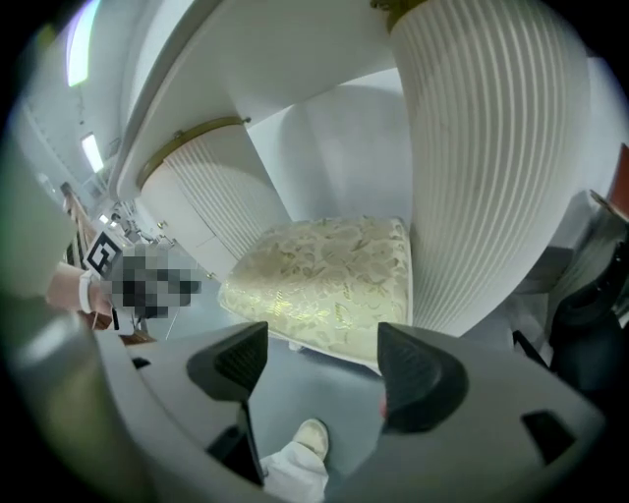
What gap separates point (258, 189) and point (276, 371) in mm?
680

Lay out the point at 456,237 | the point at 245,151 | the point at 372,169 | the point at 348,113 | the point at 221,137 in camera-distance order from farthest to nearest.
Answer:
the point at 372,169 → the point at 348,113 → the point at 245,151 → the point at 221,137 → the point at 456,237

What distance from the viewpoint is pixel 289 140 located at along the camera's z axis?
0.561 m

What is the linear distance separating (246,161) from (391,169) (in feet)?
1.673

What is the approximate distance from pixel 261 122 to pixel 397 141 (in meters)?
0.573

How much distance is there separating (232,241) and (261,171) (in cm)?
24.3

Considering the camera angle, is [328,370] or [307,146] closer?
[328,370]

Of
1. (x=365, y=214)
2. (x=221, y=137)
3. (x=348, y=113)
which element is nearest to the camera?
(x=221, y=137)

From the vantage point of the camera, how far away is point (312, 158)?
59.1cm

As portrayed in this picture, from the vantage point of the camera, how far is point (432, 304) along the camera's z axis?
0.281m

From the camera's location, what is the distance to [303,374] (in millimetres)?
450

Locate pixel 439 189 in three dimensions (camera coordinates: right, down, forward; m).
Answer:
(0.163, -0.080, 0.158)

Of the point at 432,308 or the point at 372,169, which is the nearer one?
the point at 432,308

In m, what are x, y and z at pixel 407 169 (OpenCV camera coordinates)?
(0.335, -0.298, 0.471)

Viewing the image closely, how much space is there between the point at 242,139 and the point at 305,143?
0.293 m

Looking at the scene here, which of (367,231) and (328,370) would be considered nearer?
(367,231)

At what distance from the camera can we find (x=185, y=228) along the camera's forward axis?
316 mm

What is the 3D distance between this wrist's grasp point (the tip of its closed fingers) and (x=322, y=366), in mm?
516

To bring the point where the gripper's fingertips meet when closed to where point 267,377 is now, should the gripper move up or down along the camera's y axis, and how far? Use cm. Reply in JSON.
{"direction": "down", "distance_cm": 47.4}

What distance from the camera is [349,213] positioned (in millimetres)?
732

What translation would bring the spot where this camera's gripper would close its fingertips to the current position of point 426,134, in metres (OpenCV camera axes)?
(0.142, -0.197, 0.027)

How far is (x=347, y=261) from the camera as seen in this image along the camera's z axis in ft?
0.521

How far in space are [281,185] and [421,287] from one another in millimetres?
769

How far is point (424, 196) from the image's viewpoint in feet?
0.645

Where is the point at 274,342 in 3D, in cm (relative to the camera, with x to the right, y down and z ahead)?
(-19.5, 41.9, 57.8)

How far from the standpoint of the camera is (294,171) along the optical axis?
0.668 metres

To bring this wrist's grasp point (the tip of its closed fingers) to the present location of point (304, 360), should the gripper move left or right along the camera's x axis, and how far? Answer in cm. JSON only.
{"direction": "left", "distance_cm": 4.9}
